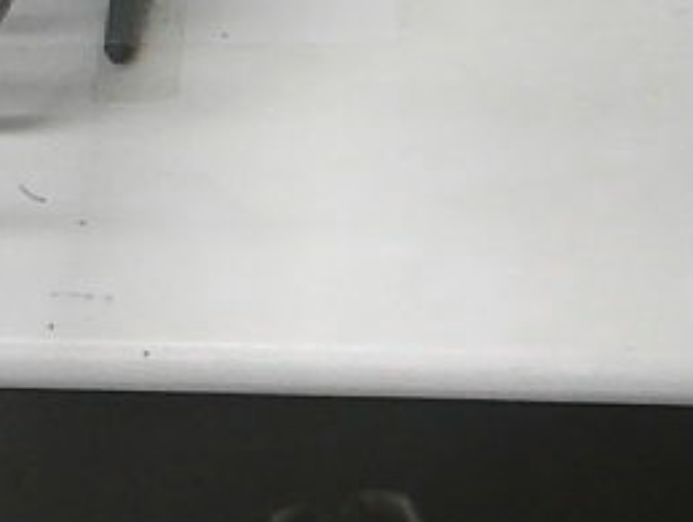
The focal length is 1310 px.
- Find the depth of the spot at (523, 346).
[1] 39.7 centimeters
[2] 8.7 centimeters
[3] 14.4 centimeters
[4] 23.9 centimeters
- [1] 39.7 centimeters
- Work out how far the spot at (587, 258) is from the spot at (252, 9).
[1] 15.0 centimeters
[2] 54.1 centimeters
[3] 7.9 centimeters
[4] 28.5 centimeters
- [1] 15.0 centimeters
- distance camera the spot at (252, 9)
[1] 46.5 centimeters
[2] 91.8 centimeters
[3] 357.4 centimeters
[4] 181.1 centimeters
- [1] 46.5 centimeters
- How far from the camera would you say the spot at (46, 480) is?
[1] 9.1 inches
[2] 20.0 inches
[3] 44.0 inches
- [3] 44.0 inches
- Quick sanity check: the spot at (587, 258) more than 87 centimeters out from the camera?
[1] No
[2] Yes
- [1] No
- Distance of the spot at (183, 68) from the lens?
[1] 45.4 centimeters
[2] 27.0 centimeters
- [1] 45.4 centimeters
